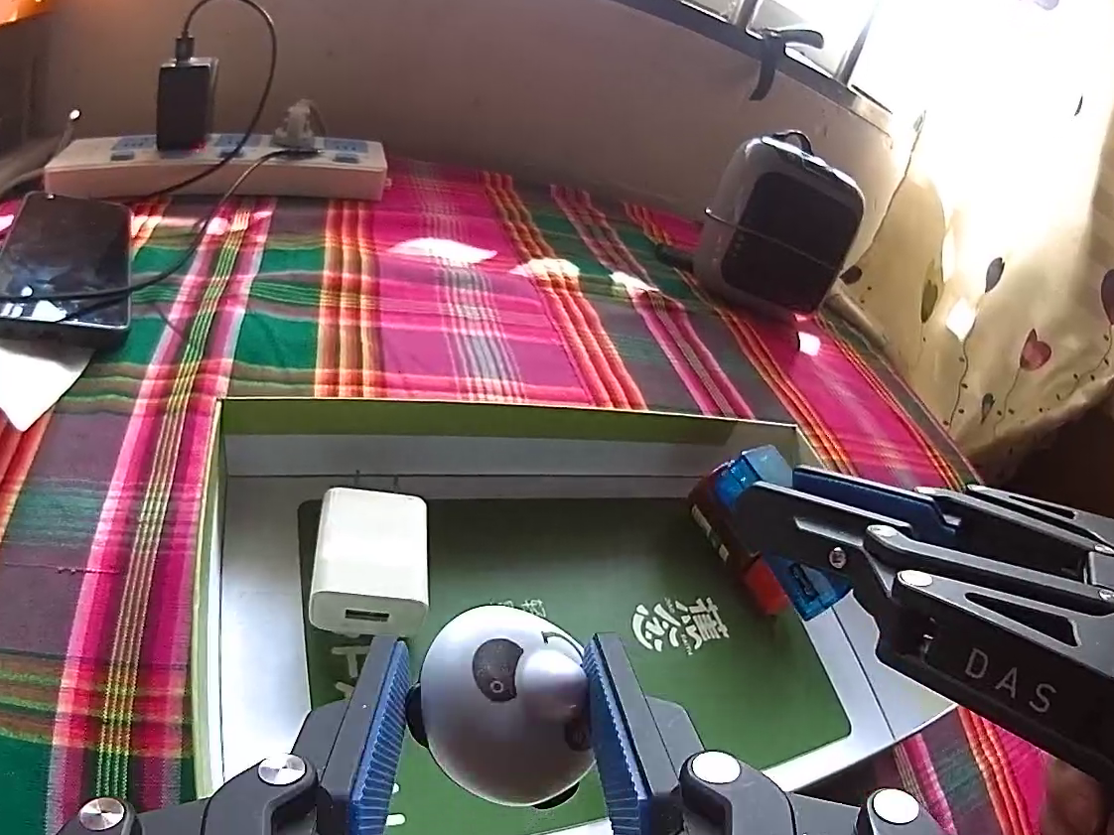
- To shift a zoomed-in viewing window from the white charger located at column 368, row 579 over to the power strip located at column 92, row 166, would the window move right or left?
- Left.
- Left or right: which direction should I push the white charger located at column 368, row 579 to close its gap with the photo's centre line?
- Right.
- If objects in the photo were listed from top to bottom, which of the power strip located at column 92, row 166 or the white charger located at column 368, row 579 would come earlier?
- The power strip.
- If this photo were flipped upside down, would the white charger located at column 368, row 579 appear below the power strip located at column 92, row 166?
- No.
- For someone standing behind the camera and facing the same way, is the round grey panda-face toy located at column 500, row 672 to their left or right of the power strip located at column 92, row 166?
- Right.
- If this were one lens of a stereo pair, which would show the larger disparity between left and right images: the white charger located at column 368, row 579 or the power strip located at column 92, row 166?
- The white charger.
